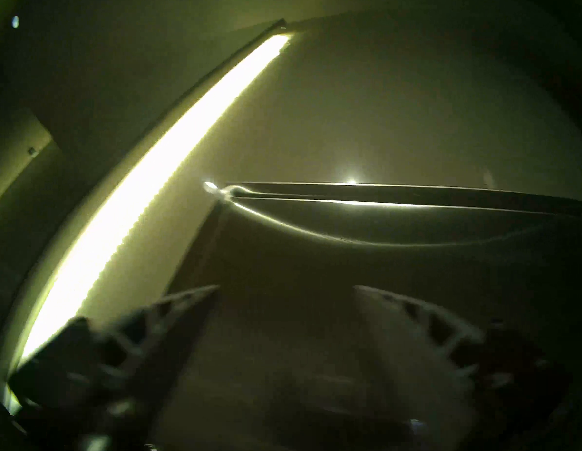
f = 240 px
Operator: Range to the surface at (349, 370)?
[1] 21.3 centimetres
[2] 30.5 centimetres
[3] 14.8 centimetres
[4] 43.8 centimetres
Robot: 3
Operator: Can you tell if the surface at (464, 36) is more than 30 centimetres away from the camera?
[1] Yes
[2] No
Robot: 1
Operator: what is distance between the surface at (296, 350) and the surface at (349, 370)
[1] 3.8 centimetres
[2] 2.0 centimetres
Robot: 1
